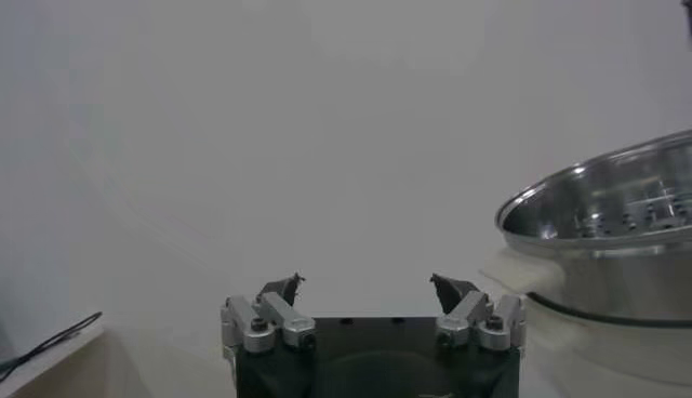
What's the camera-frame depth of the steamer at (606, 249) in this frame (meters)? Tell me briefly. Close to 0.263 meters.
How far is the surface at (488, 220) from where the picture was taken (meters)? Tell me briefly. Maybe 0.662 meters.
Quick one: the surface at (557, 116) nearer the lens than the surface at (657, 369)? no
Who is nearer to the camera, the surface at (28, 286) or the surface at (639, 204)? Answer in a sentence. It's the surface at (639, 204).
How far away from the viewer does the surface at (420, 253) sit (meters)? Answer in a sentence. It's about 0.663 meters away.
